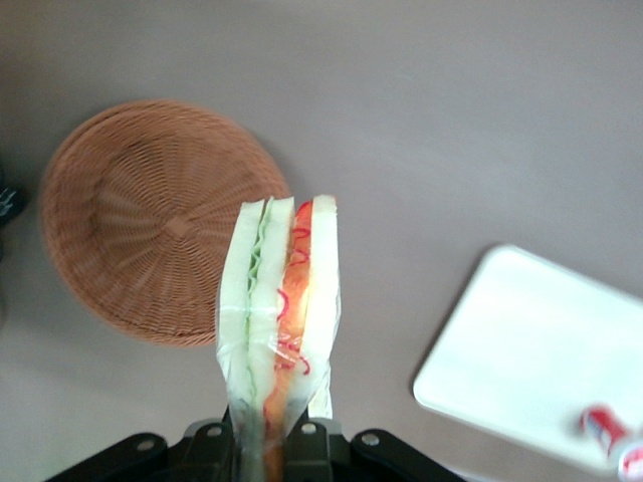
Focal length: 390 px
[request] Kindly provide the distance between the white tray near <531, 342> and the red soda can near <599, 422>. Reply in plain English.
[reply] Measured in 3D, the distance from the white tray near <531, 342> to the red soda can near <599, 422> is 16.0 cm.
